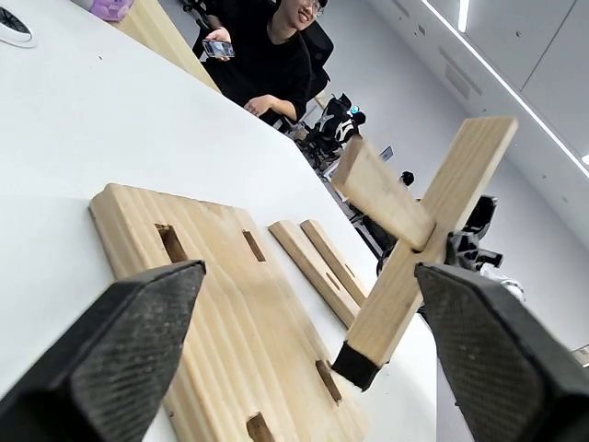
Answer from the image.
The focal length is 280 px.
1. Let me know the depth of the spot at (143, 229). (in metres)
0.182 m.
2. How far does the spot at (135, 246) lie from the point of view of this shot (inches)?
6.8 in.
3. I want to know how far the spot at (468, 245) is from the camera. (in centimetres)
24.1 cm.
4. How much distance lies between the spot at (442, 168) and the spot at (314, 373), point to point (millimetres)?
208 mm.
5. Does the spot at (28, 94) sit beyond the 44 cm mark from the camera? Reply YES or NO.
NO.
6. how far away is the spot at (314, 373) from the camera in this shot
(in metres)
0.228 m.
